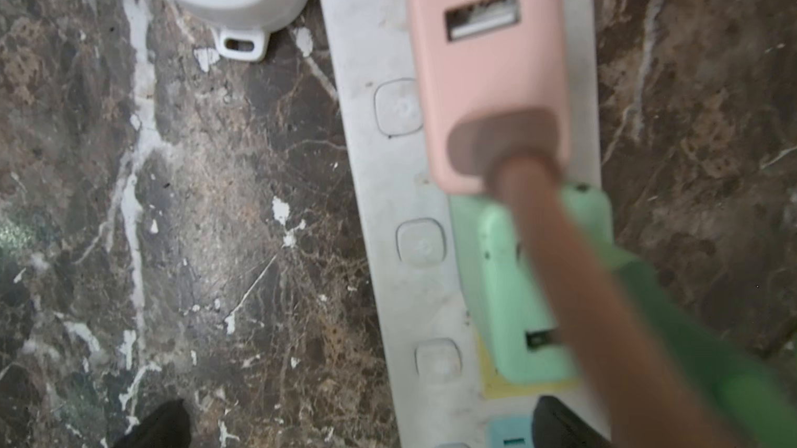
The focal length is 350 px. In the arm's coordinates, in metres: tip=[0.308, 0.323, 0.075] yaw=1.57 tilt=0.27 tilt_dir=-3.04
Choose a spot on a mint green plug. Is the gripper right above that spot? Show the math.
Mint green plug: pixel (526, 308)
Going straight down, the gripper lands at: (364, 310)
Gap right in the image ≈ 0.033 m
Gap up in the image ≈ 0.038 m
Image right, in the arm's axes = (cos(yaw), sin(yaw)) = (cos(1.57), sin(1.57)) = (0.001, 1.000)
Image up, in the arm's axes = (-sin(yaw), cos(yaw)) = (-1.000, 0.001)
Move = gap right × image right + gap up × image up = 0.033 × (0.001, 1.000) + 0.038 × (-1.000, 0.001) = (-0.038, 0.033) m
Target = tip + move = (0.308, 0.323) + (-0.038, 0.033) = (0.270, 0.356) m
Length of the move = √((-0.038)² + 0.033²) = 0.050 m
Lined up (within 0.02 m)? 0.050 ≥ 0.02, so no
